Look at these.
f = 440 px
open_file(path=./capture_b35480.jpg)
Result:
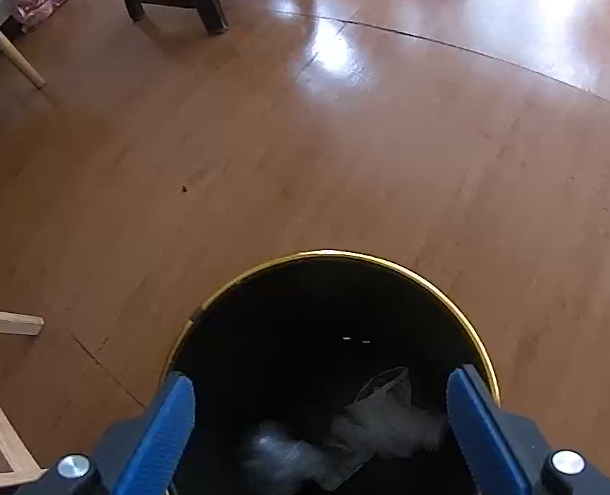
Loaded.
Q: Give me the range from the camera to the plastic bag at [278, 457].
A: The plastic bag at [278, 457] sits 41.3 cm from the camera.
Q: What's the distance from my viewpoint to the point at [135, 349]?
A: The photo places the point at [135, 349] at a depth of 63.0 cm.
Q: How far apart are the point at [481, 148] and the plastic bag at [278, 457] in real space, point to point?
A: distance from the point at [481, 148] to the plastic bag at [278, 457] is roughly 51.9 cm
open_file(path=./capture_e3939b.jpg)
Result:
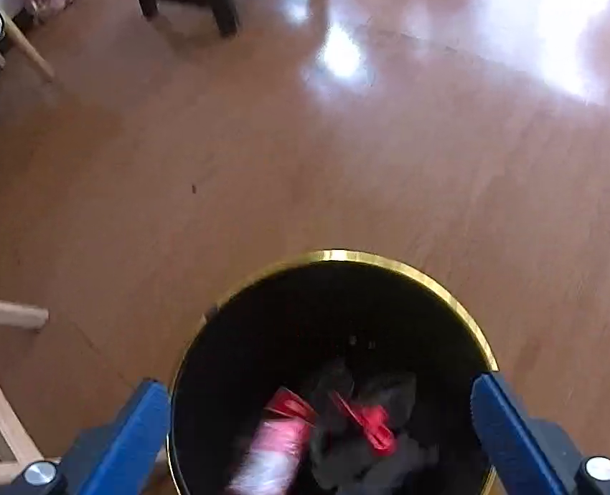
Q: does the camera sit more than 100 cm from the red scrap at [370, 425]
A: no
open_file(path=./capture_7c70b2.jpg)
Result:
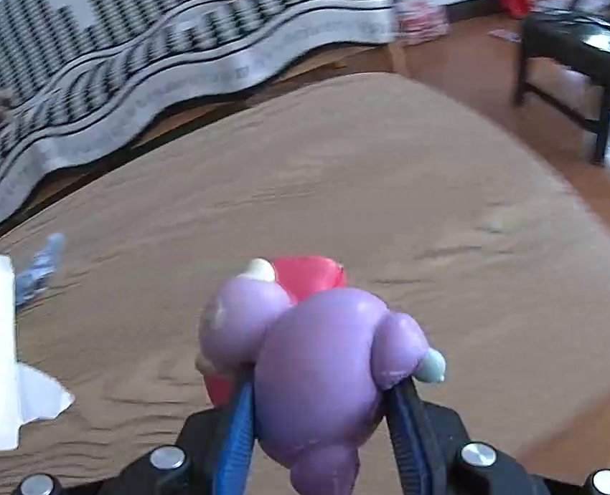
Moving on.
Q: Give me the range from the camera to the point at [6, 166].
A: The point at [6, 166] has a depth from the camera of 102.6 cm.
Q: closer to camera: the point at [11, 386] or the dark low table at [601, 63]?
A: Weighing the point at [11, 386] against the dark low table at [601, 63] for camera distance, the nearer is the point at [11, 386].
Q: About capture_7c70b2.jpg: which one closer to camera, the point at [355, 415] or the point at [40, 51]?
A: Of the point at [355, 415] and the point at [40, 51], the one in front from the camera's view is the point at [355, 415].
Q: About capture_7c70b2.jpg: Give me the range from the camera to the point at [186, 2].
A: The camera is separated from the point at [186, 2] by 136.6 cm.
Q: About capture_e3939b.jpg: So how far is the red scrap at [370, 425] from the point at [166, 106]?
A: The segment joining the red scrap at [370, 425] and the point at [166, 106] has a length of 77.5 cm.
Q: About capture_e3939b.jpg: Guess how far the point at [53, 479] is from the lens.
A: The photo places the point at [53, 479] at a depth of 6.7 cm.
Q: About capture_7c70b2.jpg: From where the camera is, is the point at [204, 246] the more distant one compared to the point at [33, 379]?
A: yes
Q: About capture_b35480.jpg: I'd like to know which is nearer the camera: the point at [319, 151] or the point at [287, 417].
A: In the comparison between the point at [319, 151] and the point at [287, 417], the closer to the camera is the point at [287, 417].
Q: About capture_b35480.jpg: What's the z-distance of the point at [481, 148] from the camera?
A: From where the picture was taken, the point at [481, 148] is about 62.6 cm away.
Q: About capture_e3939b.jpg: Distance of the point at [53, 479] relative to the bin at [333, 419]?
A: The bin at [333, 419] and the point at [53, 479] are 41.8 cm apart.
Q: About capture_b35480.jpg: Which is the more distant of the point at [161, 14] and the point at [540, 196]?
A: Checking the point at [161, 14] against the point at [540, 196], the farther from the camera turns out to be the point at [161, 14].
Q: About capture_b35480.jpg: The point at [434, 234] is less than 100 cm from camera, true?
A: yes
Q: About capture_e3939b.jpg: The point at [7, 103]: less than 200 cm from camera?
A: yes
